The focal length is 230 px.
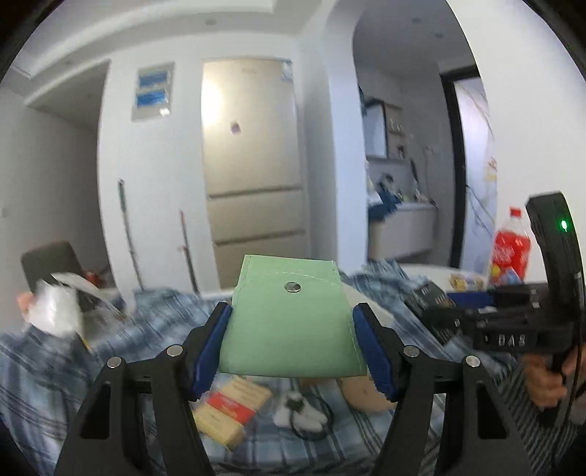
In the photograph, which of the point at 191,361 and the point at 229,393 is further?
the point at 229,393

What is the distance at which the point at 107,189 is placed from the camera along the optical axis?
1.241 m

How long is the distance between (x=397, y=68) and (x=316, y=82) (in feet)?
3.931

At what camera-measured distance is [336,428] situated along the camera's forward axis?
18.0 cm

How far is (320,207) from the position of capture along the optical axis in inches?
64.09

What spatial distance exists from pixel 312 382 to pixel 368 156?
6.554 feet

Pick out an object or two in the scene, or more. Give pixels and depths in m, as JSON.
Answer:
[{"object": "green pouch", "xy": [289, 322], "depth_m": 0.116}]

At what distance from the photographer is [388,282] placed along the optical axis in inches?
17.86

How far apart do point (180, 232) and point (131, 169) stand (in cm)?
63.8

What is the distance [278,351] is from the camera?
102mm

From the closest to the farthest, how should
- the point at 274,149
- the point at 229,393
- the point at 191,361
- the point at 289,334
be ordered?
the point at 191,361, the point at 289,334, the point at 229,393, the point at 274,149

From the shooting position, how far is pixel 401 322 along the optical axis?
0.362 meters

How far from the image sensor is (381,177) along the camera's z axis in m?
1.935

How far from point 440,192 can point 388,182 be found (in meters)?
0.559

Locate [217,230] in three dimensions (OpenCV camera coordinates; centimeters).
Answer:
(-39.7, -8.7, 112.9)

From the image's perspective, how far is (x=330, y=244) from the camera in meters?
1.570

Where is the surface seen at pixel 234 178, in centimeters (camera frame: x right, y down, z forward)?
(-30.3, -35.1, 109.6)

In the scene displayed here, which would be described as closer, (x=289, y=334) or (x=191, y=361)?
(x=191, y=361)
